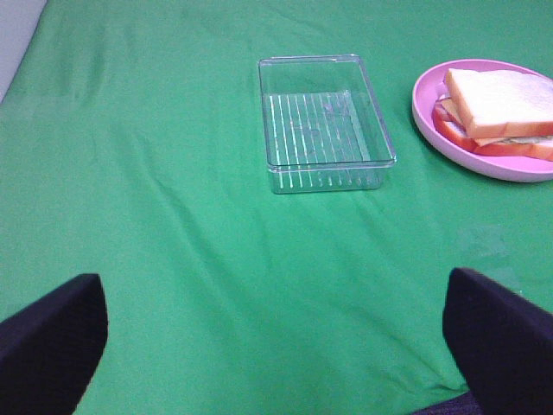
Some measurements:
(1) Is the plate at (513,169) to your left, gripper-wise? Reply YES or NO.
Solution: NO
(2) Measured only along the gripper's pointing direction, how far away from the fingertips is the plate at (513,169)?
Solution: Something like 32.6 centimetres.
